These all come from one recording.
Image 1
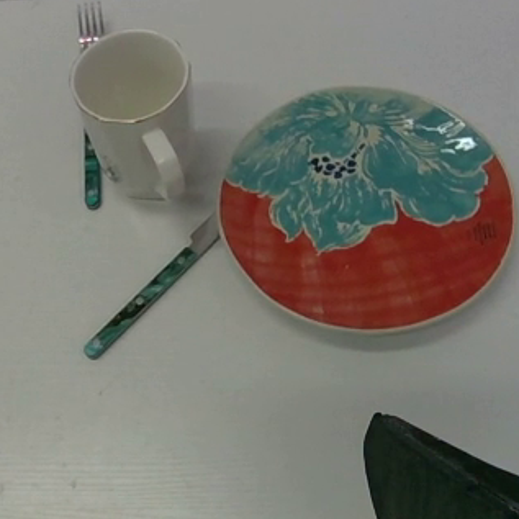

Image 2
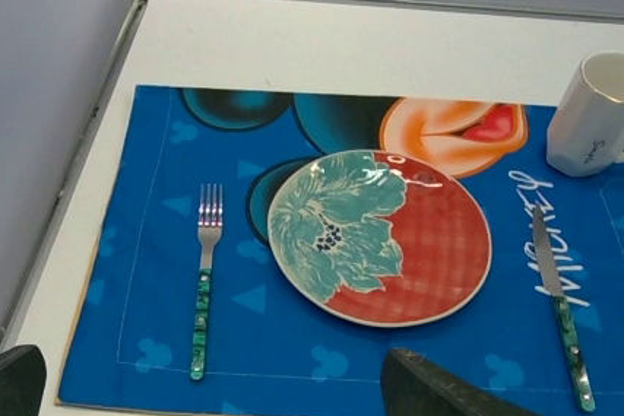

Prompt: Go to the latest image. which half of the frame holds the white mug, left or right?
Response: Right.

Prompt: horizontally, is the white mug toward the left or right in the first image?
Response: Left.

